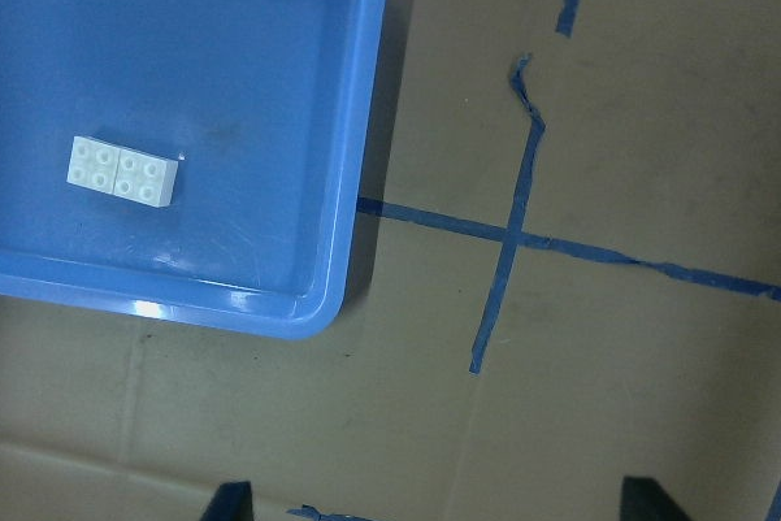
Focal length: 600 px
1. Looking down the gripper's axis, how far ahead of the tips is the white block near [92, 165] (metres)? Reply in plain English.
For the fingertips to be even with the white block near [92, 165], the arm must advance 0.258 metres.
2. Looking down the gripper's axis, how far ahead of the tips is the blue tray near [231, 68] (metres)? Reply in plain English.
For the fingertips to be even with the blue tray near [231, 68], the arm must advance 0.266 metres.
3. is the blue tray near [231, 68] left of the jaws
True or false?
true
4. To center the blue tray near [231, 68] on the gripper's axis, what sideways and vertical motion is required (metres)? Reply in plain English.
Aligning the claw with the blue tray near [231, 68] in the gripper's own frame takes 0.118 metres to the left and 0.169 metres up.
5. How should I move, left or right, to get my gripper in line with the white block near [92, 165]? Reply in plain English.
Relative to the gripper, the white block near [92, 165] is on the left.
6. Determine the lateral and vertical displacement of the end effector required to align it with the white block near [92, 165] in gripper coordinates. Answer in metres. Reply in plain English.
The sideways and vertical offset from the gripper's axis to the white block near [92, 165] is 0.211 metres to the left and 0.104 metres up.
